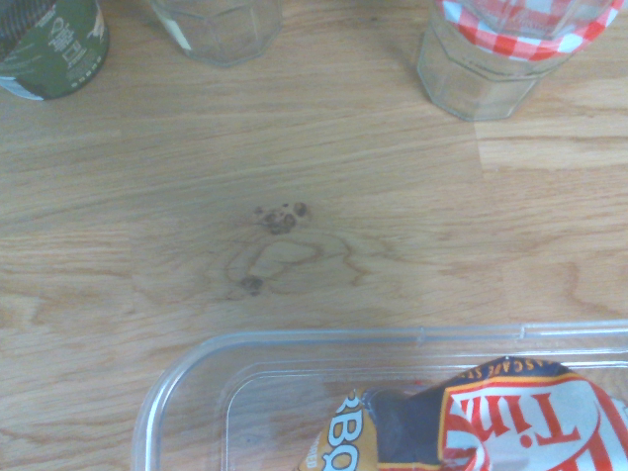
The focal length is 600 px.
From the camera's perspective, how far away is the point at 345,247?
1.096 ft

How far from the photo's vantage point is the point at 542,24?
0.253 meters

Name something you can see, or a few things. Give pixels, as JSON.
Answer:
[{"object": "chip bag", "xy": [511, 420]}]

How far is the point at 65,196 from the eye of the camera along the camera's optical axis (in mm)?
339

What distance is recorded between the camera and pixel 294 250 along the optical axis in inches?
13.14

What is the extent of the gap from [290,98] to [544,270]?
0.173m

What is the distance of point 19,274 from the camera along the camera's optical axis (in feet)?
1.086

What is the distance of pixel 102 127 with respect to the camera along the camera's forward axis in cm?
34.6

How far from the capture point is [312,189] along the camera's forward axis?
0.340 meters

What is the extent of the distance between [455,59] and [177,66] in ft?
0.527

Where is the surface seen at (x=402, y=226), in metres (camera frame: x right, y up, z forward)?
(0.049, 0.005, 0.337)

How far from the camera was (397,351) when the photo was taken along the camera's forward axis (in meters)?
0.324

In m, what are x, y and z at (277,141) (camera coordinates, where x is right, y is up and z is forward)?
(-0.021, 0.055, 0.346)

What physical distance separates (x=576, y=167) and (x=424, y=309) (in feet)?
0.391

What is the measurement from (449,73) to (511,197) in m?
0.080
